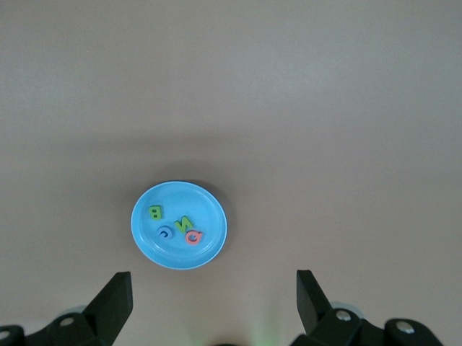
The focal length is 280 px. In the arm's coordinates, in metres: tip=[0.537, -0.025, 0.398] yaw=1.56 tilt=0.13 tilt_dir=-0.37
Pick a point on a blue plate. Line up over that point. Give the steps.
Blue plate: at (178, 220)
Spot straight below the gripper: (234, 155)
Error right in the picture ≈ -0.119 m
Error up in the picture ≈ -0.137 m
Picture right, in the arm's axes = (cos(yaw), sin(yaw)) = (cos(1.56), sin(1.56)) = (0.011, 1.000)
Picture up, in the arm's axes = (-sin(yaw), cos(yaw)) = (-1.000, 0.011)
Move = error right × picture right + error up × picture up = -0.119 × (0.011, 1.000) + (-0.137) × (-1.000, 0.011) = (0.136, -0.121) m
Target = tip + move = (0.537, -0.025) + (0.136, -0.121) = (0.673, -0.146) m
Length of the move = √(0.136² + (-0.121)²) = 0.182 m
Lined up already (within 0.02 m)? 0.182 ≥ 0.02, so no
